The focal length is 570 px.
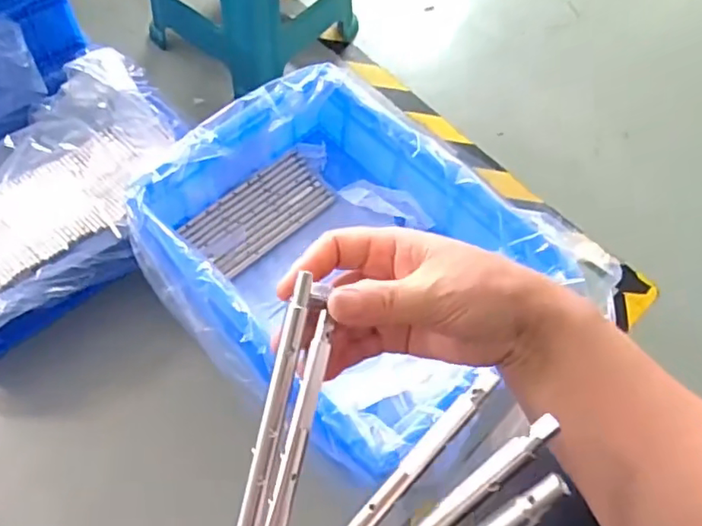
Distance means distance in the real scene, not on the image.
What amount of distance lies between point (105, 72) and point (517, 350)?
1.965 ft

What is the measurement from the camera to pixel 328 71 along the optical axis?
71.8cm

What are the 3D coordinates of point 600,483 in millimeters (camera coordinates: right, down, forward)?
(118, 104, 274)

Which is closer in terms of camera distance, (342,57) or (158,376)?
(158,376)

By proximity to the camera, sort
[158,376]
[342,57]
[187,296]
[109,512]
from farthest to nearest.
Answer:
[342,57] → [158,376] → [109,512] → [187,296]

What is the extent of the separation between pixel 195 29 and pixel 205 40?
0.093ft

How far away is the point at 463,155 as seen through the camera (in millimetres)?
952

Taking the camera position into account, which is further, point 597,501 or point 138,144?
point 138,144

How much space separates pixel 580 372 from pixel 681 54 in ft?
6.369

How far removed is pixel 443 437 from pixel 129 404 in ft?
2.107

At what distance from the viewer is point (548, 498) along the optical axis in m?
0.186

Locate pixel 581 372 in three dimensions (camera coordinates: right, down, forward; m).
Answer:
(0.109, 0.052, 0.275)

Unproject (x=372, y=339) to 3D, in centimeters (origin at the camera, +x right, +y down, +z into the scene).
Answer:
(1.2, 4.2, 31.3)

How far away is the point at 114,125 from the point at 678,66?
1829 millimetres

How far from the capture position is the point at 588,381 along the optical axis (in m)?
0.273

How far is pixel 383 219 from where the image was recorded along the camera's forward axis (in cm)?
74.9

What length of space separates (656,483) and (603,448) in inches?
0.98

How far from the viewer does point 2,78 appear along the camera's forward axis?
711 millimetres

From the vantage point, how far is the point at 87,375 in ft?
2.539

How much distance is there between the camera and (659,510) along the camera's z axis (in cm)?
25.6

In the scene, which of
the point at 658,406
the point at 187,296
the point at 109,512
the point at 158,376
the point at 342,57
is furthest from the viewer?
the point at 342,57

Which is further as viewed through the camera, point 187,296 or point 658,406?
point 187,296

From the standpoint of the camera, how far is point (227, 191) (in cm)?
74.4
